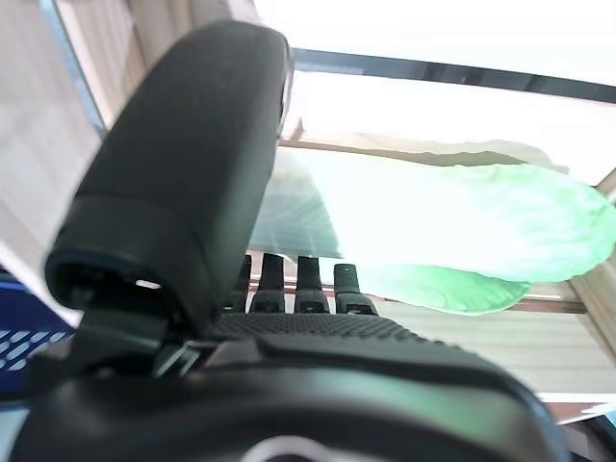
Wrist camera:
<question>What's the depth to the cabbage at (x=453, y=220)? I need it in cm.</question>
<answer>About 16.4 cm.</answer>
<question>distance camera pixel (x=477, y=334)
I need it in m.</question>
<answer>About 0.217 m.</answer>
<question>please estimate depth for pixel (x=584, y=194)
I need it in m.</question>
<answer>About 0.162 m.</answer>
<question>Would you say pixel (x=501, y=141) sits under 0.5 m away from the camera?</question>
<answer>Yes.</answer>
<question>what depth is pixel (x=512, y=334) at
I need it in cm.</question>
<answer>About 21.8 cm.</answer>
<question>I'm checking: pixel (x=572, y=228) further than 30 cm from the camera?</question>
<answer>No.</answer>
